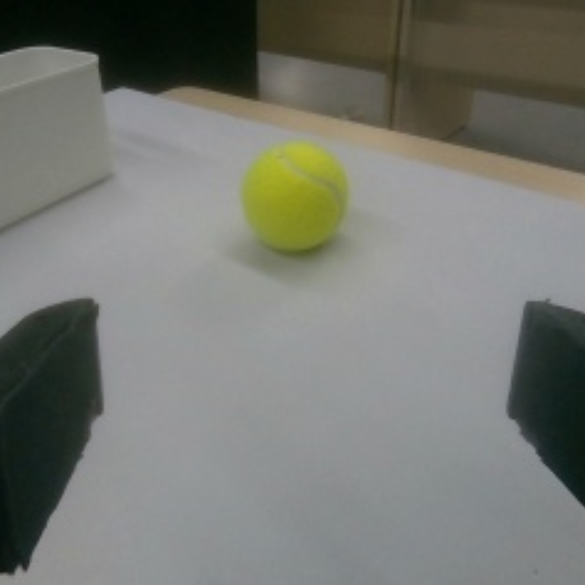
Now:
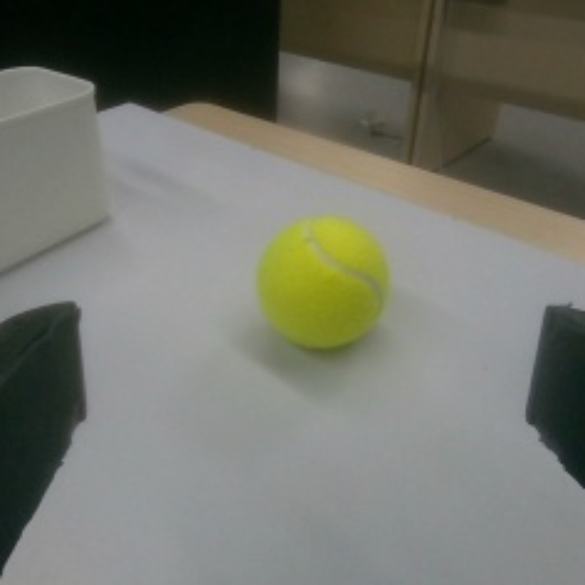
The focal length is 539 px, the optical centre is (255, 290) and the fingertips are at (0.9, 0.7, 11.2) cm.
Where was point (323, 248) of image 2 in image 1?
[292, 162]
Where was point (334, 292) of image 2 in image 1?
[302, 195]
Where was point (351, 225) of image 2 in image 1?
[315, 146]
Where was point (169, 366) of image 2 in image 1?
[171, 273]
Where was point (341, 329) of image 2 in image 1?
[310, 228]
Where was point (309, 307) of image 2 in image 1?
[283, 208]
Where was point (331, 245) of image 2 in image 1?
[299, 160]
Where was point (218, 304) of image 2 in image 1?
[210, 229]
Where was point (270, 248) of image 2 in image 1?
[250, 168]
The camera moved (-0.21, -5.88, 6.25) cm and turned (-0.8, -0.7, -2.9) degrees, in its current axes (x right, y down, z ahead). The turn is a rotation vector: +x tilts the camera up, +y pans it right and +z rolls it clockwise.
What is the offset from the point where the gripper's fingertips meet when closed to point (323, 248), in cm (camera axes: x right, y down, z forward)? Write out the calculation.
Match in image 1: (292, 162)
Lens distortion: small
With the camera's turn undone = (292, 162) rotated by (0.8, 0.7, 2.9) degrees = (305, 156)
Disparity in y = 156 - 248 = -92 px
Pixels from centre = 156 - 290 = -134 px
Depth = (focal length * move down - pixels from centre * move ahead) / disparity = (539 * (-5.88) - (-134) * 6.25) / (-92) = (-3169.32 - (-837.5)) / (-92) = -2331.82 / (-92) = 25.3 cm
Right of the camera = (x - centre x) * depth / focal length = (323 - 255) * 25.3 / 539 = 3.2 cm
Down from the camera = (y - centre y) * depth / focal length = (248 - 290) * 25.3 / 539 = -2.0 cm
Offset = (right, down, depth) - fingertips = (3.2, -2.0, 25.3) - (0.9, 0.7, 11.2) = (2.3, -2.7, 14.1) cm
Would the fingertips close on that exact spot? no
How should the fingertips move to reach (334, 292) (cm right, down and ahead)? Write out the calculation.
Match in image 1: (302, 195)
Lens distortion: small
With the camera's turn undone = (302, 195) rotated by (0.8, 0.7, 2.9) degrees = (314, 190)
Disparity in y = 190 - 292 = -102 px
Pixels from centre = 190 - 290 = -100 px
Depth = (focal length * move down - pixels from centre * move ahead) / disparity = (539 * (-5.88) - (-100) * 6.25) / (-102) = (-3169.32 - (-625)) / (-102) = -2544.32 / (-102) = 24.9 cm
Right of the camera = (x - centre x) * depth / focal length = (334 - 255) * 24.9 / 539 = 3.6 cm
Down from the camera = (y - centre y) * depth / focal length = (292 - 290) * 24.9 / 539 = 0.1 cm
Offset = (right, down, depth) - fingertips = (3.6, 0.1, 24.9) - (0.9, 0.7, 11.2) = (2.7, -0.6, 13.7) cm
Would the fingertips close on that exact spot? no
